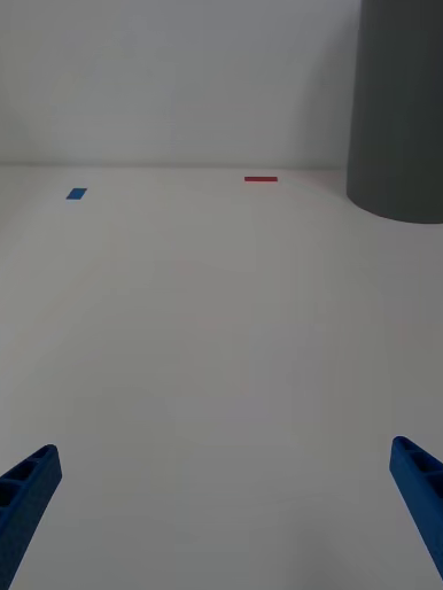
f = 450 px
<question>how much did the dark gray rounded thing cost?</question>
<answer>can't tell from the photo</answer>
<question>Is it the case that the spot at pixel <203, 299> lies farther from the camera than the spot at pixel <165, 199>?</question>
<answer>nope</answer>
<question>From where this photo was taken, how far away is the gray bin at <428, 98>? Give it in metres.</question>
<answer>0.438 m</answer>
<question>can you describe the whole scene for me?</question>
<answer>a mostly empty, pale smooth surface stretches back to a plain light wall. a dark gray cylindrical object stands at the back right, and there's a small blue patch and a thin red strip near the wall. two blue gripper fingers poke in at the lower left and right edges.</answer>
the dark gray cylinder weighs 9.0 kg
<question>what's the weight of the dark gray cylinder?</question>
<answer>it weighs 9.0 kg.</answer>
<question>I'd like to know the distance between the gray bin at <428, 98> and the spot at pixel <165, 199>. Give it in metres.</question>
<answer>0.305 m</answer>
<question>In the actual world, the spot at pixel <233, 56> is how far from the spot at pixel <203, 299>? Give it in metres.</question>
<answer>0.359 m</answer>
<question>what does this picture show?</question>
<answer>it's a gripper's view of a nearly bare whitish surface with a dark gray cylinder at the back right and small blue and red marks near the wall.</answer>
